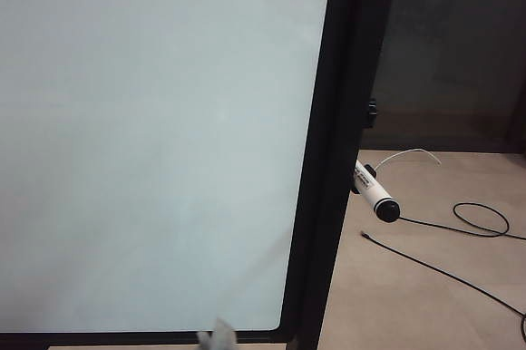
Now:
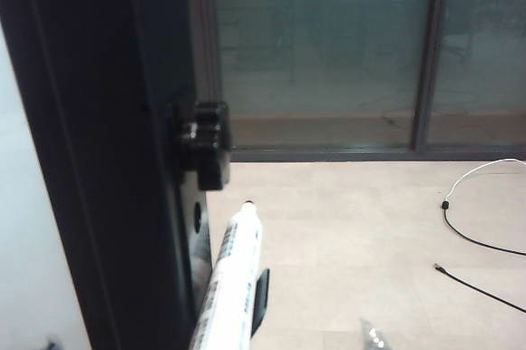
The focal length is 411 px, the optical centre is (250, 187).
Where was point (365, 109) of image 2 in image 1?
hidden
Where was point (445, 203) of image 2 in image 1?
hidden
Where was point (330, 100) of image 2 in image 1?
hidden
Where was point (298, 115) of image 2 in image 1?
hidden
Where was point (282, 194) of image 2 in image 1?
hidden
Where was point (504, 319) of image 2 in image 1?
[414, 272]
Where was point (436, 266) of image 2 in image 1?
[362, 233]
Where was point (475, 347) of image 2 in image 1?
[393, 293]
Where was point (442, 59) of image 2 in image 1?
hidden
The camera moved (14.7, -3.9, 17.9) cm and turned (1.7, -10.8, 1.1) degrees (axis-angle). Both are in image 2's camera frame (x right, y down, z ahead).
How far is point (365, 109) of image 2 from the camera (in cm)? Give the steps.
Same point in image 1: hidden, so can't triangulate
Estimated depth: about 209.9 cm
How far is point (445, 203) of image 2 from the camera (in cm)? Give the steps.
Same point in image 1: hidden, so can't triangulate
Estimated depth: about 178.7 cm
